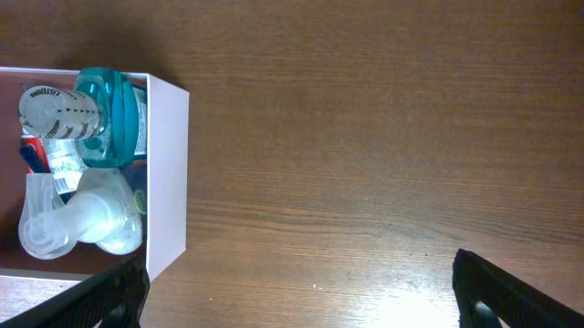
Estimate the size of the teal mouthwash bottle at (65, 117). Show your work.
True size ≈ 8.8 cm
Edge pixels: (20, 117), (146, 117)
Apparent size = 146 - 20 = 126 px
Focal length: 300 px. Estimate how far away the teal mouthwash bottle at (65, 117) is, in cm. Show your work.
Depth = focal length × true size / apparent size = 300 × 8.8 / 126 = 21.0 cm
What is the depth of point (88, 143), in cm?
21.4
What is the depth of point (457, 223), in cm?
34.4
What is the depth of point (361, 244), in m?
0.351
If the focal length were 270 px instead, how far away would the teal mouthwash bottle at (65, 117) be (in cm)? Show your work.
Depth = focal length × true size / apparent size = 270 × 8.8 / 126 = 18.9 cm
